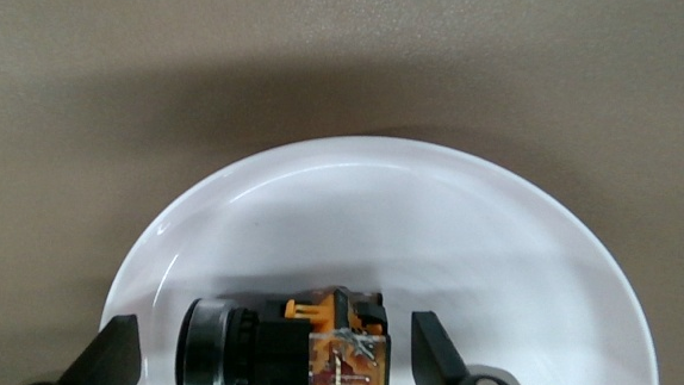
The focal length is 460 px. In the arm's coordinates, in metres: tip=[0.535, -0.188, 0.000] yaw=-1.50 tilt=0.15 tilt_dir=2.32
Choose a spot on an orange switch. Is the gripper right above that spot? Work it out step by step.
Orange switch: pixel (285, 362)
Where the gripper would land: (275, 321)
Error right in the picture ≈ 0.007 m
Error up in the picture ≈ 0.000 m
Picture right, in the arm's axes = (cos(yaw), sin(yaw)) = (cos(-1.50), sin(-1.50)) = (0.071, -0.997)
Picture up, in the arm's axes = (-sin(yaw), cos(yaw)) = (0.997, 0.071)
Move = error right * picture right + error up * picture up = 0.007 * (0.071, -0.997) + 0.000 * (0.997, 0.071) = (0.000, -0.007) m
New position = tip + move = (0.535, -0.188) + (0.000, -0.007) = (0.535, -0.195) m
Distance to move = sqrt(0.000^2 + (-0.007)^2) = 0.007 m
Lined up (within 0.02 m)? 0.007 < 0.02, so yes
